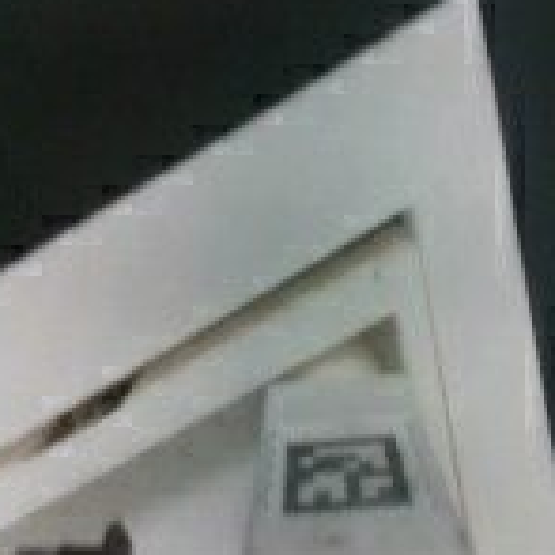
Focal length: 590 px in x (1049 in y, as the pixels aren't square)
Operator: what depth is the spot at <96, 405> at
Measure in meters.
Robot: 0.130 meters
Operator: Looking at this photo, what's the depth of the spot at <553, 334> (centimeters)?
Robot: 14.5 centimeters
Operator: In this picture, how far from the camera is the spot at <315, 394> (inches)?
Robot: 5.2 inches
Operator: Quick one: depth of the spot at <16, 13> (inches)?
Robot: 5.8 inches
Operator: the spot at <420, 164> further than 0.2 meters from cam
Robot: No
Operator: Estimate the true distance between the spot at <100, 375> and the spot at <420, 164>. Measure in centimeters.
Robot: 7.0 centimeters
